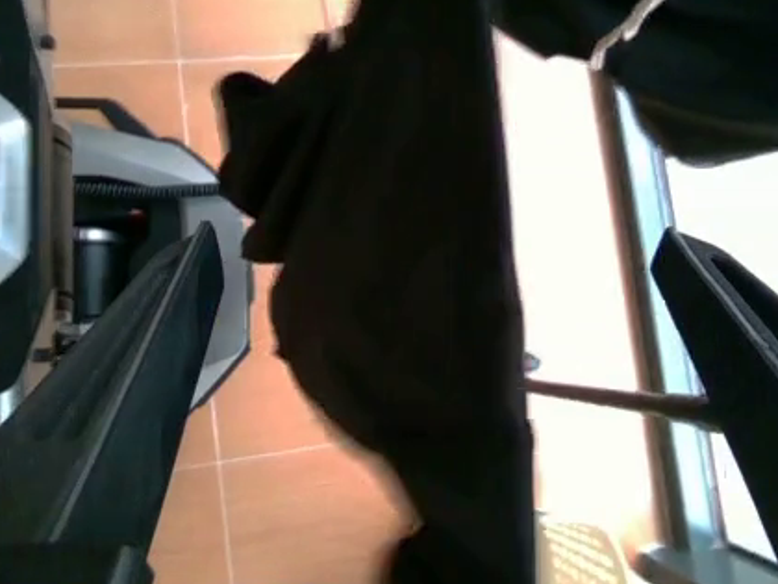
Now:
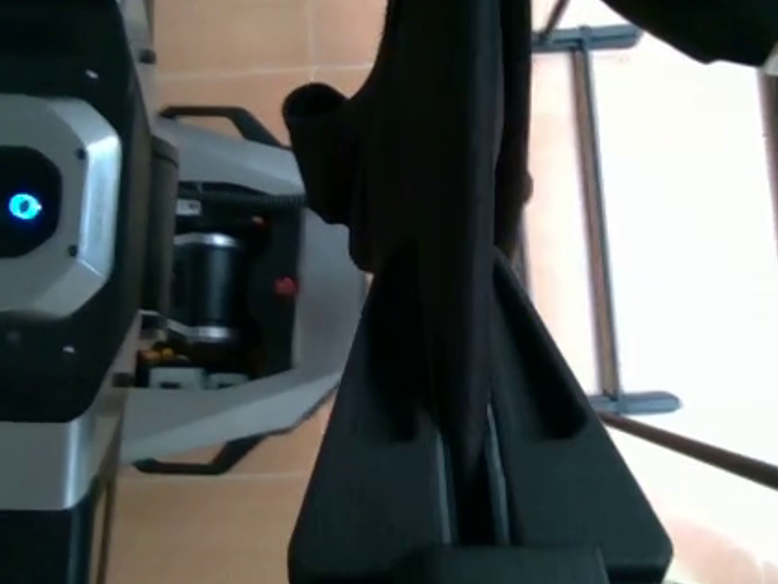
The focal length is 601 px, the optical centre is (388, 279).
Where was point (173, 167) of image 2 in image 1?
[69, 154]
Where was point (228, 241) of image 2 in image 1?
[105, 235]
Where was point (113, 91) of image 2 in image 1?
[16, 76]
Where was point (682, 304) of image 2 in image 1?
[537, 276]
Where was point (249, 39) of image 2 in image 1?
[109, 29]
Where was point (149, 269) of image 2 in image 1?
[55, 252]
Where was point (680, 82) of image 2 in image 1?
[525, 79]
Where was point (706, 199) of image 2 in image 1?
[551, 182]
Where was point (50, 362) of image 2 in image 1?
out of view
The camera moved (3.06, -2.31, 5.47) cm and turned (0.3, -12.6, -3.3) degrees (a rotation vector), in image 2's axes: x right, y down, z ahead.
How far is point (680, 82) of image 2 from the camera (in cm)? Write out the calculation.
Same point in image 1: (525, 79)
Lens distortion: small
With the camera's turn undone = (525, 79) rotated by (-0.3, 12.6, 3.3) degrees = (686, 79)
Shift in x = 686 − 680 = 6 px, too small to triangulate
Depth ≈ 120.3 cm
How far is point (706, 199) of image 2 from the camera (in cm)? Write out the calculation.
Same point in image 1: (551, 182)
Lens distortion: small
With the camera's turn undone = (551, 182) rotated by (-0.3, 12.6, 3.3) degrees = (710, 191)
Shift in y = 191 − 199 = -8 px, too small to triangulate
Depth ≈ 117.8 cm
